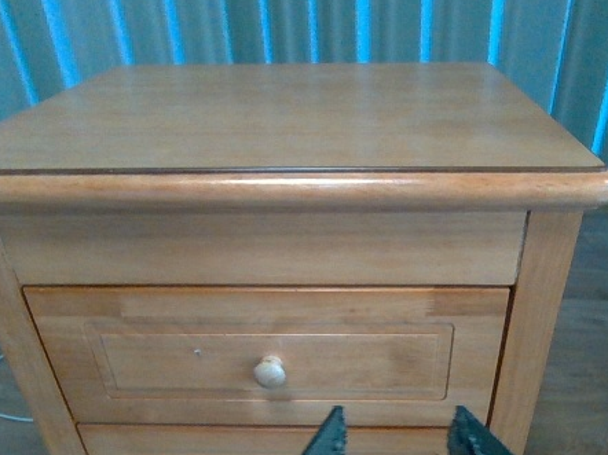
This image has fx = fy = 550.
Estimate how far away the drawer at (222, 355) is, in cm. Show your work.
Physical size ≈ 36.7 cm
Edge pixels: (48, 355), (496, 357)
Size in pixels = √((496 − 48)² + (357 − 355)²) = 448 px
Distance = focal length × physical size ÷ size in pixels = 550 × 36.7 ÷ 448 = 45.1 cm
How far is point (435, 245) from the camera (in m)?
0.386
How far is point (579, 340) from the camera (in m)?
1.050
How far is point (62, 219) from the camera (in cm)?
37.9
